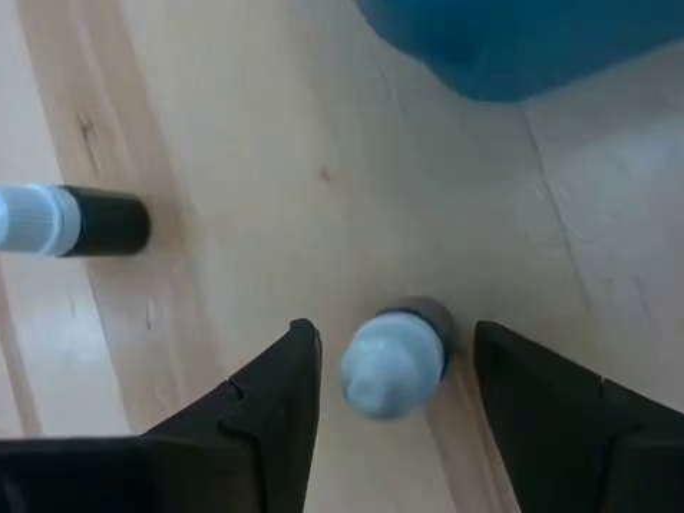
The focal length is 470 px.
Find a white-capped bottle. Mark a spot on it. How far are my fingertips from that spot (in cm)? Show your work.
Where the fingertips would meet: at (399, 337), depth ≈ 10.9 cm
White-capped bottle: at (387, 361), depth ≈ 8.1 cm
Ahead = object depth − fingertip depth = 8.1 − 10.9 = -2.8 cm
Right of the fingertips ≈ -0.5 cm
Down from the fingertips ≈ -0.1 cm
Distance = √(ahead² + right² + down²) = √((-2.8)² + (-0.5)² + (-0.1)²) = 2.8 cm
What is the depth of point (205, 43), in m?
0.132
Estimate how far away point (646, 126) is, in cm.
10.1
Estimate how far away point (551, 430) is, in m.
0.072
